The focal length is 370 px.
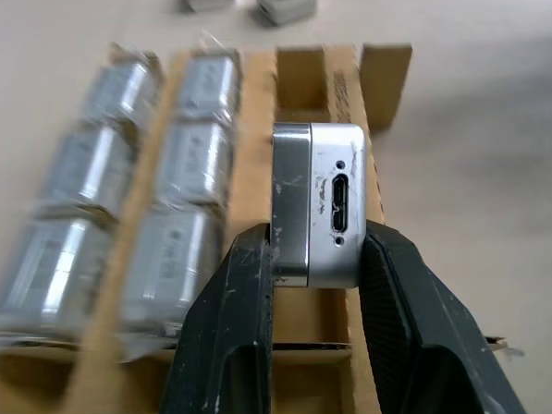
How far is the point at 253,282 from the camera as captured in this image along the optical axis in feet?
0.23

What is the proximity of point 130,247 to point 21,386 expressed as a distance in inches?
2.28

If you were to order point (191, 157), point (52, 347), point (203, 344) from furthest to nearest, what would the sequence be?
point (191, 157) > point (52, 347) > point (203, 344)

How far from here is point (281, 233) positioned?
0.297 feet

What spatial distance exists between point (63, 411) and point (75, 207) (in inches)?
2.70

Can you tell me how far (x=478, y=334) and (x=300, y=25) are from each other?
263mm

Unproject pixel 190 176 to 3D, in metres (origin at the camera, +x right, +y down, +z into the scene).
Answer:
(-0.033, -0.012, 0.140)

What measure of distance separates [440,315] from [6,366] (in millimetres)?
137

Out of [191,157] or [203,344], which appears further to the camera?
[191,157]

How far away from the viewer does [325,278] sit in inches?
3.49

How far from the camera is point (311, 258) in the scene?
0.290 ft

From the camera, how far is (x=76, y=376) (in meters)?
0.12

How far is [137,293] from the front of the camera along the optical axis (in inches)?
4.54

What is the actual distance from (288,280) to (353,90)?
12.2cm

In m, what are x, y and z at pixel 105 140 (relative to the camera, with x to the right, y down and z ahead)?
(-0.073, -0.028, 0.155)

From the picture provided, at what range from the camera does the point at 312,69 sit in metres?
0.19

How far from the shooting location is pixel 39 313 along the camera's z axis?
11.7 centimetres

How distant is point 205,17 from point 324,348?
27.3 centimetres

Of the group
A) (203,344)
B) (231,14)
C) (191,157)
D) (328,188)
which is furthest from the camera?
(231,14)

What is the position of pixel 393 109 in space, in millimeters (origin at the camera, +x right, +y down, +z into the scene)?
(65, -54, 201)

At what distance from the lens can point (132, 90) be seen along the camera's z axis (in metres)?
0.17

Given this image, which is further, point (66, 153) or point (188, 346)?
point (66, 153)

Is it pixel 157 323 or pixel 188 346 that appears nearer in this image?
pixel 188 346
